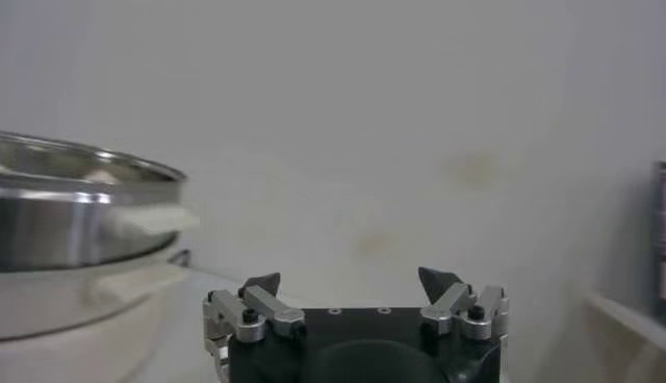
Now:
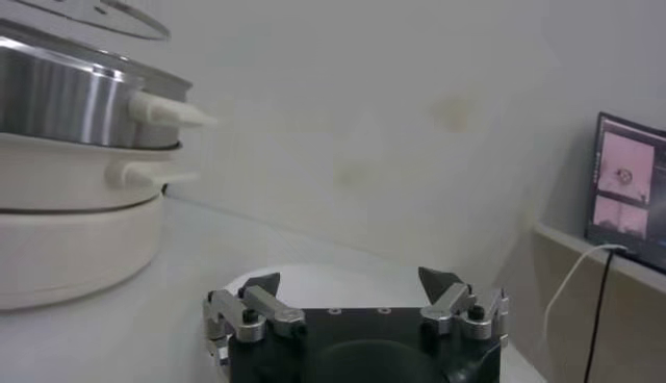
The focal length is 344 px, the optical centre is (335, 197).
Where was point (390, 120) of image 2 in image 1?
[408, 186]
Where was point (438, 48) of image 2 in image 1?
[455, 110]
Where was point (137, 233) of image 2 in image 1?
[123, 338]
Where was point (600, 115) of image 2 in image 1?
[659, 165]
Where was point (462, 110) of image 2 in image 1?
[487, 172]
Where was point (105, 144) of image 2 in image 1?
[79, 264]
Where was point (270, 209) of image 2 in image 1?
[287, 281]
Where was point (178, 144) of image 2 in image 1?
[172, 238]
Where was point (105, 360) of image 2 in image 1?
out of view
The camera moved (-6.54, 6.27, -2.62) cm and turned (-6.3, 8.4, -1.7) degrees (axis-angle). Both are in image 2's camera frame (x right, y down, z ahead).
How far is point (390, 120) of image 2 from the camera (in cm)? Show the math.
In image 1: (408, 186)
Lens distortion: small
Corrected for the turn = (408, 186) rotated by (6.3, -8.4, 1.7) degrees = (358, 150)
Parallax in x = 358 - 390 = -32 px
Pixels from centre = 358 - 335 = 23 px
Depth = (focal length * move right - pixels from centre * move ahead) / parallax = (344 * (-6.54) - 23 * (-2.62)) / (-32) = (-2249.76 - (-60.26)) / (-32) = -2189.5 / (-32) = 68.4 cm
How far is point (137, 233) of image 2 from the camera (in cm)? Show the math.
In image 1: (123, 338)
Lens distortion: small
Corrected for the turn = (123, 338) rotated by (6.3, -8.4, 1.7) degrees = (53, 301)
Parallax in x = 53 - 137 = -84 px
Pixels from centre = 53 - 335 = -282 px
Depth = (focal length * move right - pixels from centre * move ahead) / parallax = (344 * (-6.54) - (-282) * (-2.62)) / (-84) = (-2249.76 - 738.84) / (-84) = -2988.6 / (-84) = 35.6 cm
